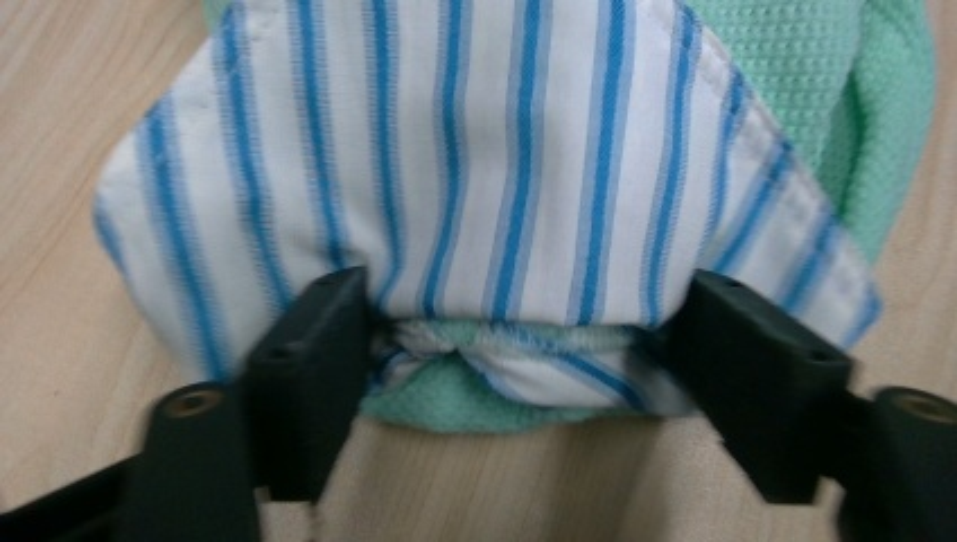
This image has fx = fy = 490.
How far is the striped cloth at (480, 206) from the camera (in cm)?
8.5
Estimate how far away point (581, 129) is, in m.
0.08
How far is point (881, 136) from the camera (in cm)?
10.9
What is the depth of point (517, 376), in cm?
8.7
